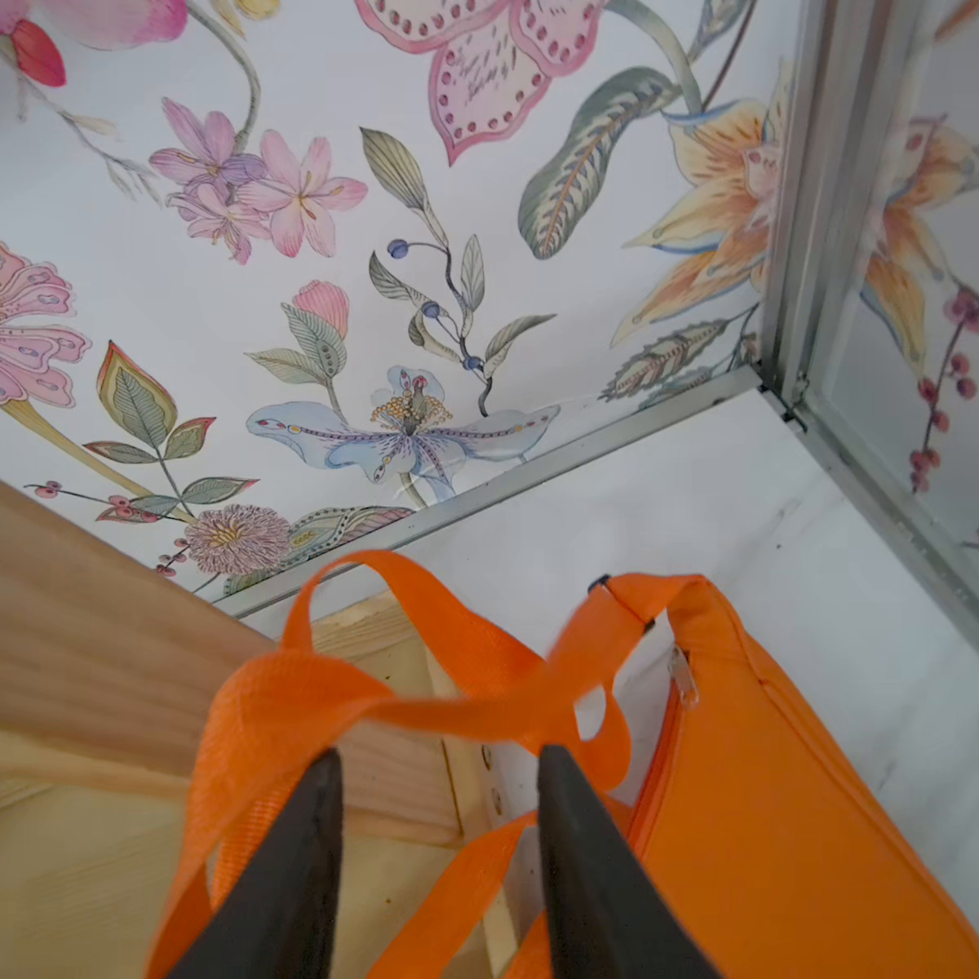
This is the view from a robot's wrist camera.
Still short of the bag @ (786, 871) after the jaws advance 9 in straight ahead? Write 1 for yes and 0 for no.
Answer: 0
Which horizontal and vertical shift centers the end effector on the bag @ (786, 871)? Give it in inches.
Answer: right by 6.4, then down by 7.2
